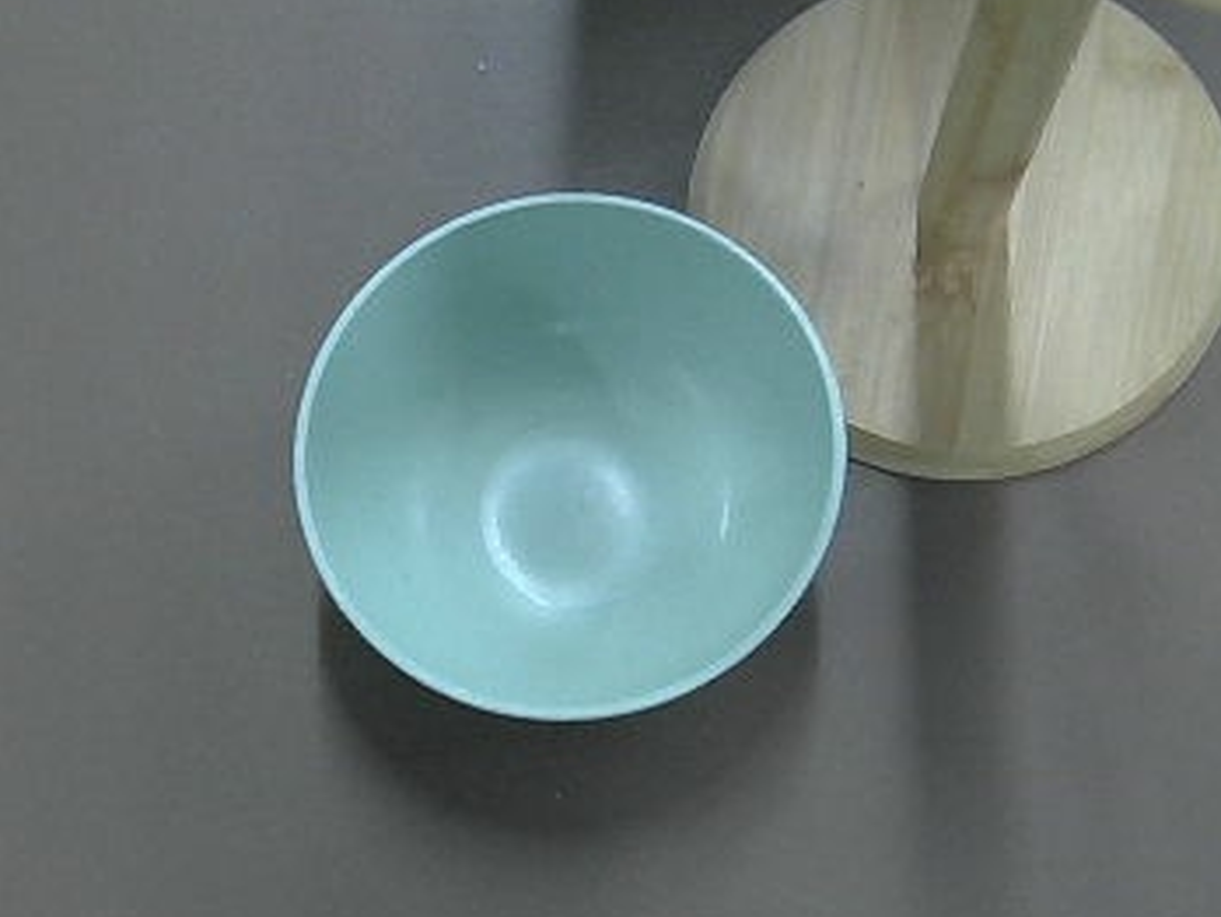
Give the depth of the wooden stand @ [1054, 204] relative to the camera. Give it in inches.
17.6 in
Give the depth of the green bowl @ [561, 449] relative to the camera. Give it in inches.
17.5 in
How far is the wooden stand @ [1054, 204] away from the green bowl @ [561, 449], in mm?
152 mm
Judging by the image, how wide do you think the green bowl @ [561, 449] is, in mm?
135 mm
